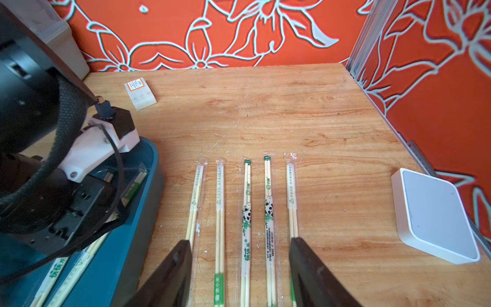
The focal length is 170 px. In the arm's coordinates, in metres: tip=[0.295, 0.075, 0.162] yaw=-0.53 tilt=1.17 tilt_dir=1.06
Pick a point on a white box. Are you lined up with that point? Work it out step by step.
White box: at (433, 227)
Going straight down, the gripper lands at: (244, 279)
Gap right in the picture ≈ 0.240 m
Gap up in the picture ≈ 0.050 m
Picture right, in the arm's axes = (cos(yaw), sin(yaw)) = (cos(-0.53), sin(-0.53)) = (0.863, -0.506)
Picture up, in the arm's axes = (-sin(yaw), cos(yaw)) = (0.506, 0.863)
Move = gap right · picture right + gap up · picture up = 0.240 · (0.863, -0.506) + 0.050 · (0.506, 0.863) = (0.232, -0.078) m
Target = tip + move = (0.295, 0.075) + (0.232, -0.078) = (0.527, -0.003) m
Length of the move = √(0.232² + (-0.078)²) = 0.245 m
Lined up (within 0.02 m)? 0.245 ≥ 0.02, so no
